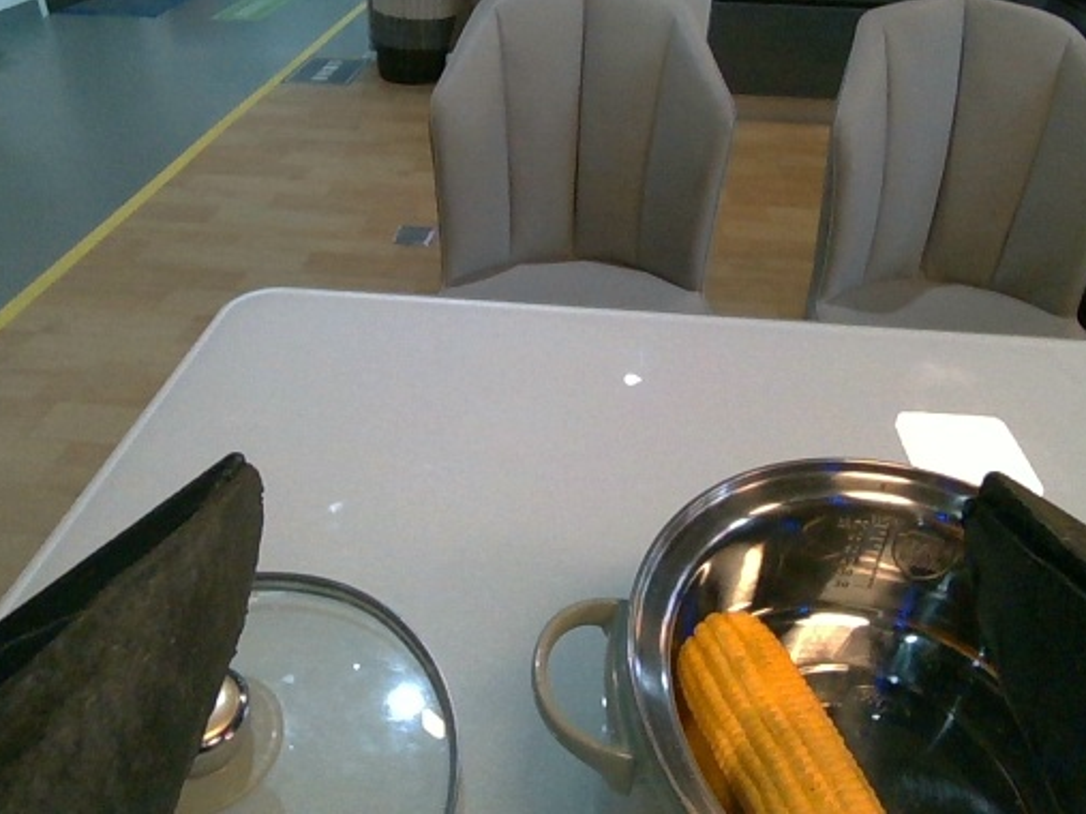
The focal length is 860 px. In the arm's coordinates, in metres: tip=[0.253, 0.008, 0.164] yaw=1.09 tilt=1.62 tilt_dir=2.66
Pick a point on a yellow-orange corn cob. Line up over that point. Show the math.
Yellow-orange corn cob: pixel (782, 759)
Where the gripper would land: below the image
Gap right in the image ≈ 0.091 m
Gap up in the image ≈ 0.122 m
Image right, in the arm's axes = (cos(yaw), sin(yaw)) = (cos(1.09), sin(1.09)) = (0.462, 0.887)
Image up, in the arm's axes = (-sin(yaw), cos(yaw)) = (-0.887, 0.462)
Move = gap right × image right + gap up × image up = 0.091 × (0.462, 0.887) + 0.122 × (-0.887, 0.462) = (-0.066, 0.137) m
New position = tip + move = (0.253, 0.008) + (-0.066, 0.137) = (0.187, 0.145) m
Length of the move = √((-0.066)² + 0.137²) = 0.152 m
Lined up to begin with (within 0.02 m)? 0.152 ≥ 0.02, so no
